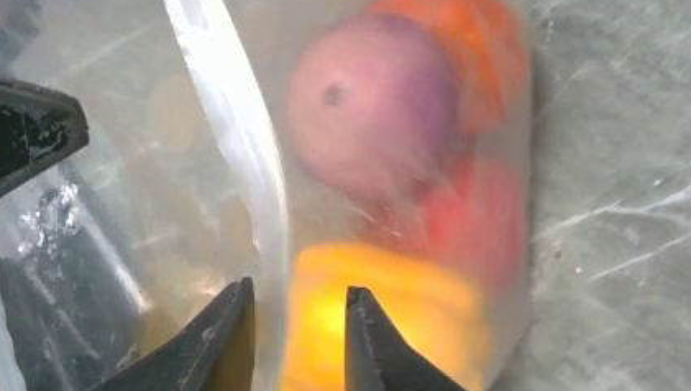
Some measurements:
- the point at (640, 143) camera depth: 36.1 cm.
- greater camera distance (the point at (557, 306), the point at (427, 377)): The point at (557, 306).
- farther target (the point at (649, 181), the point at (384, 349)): The point at (649, 181).
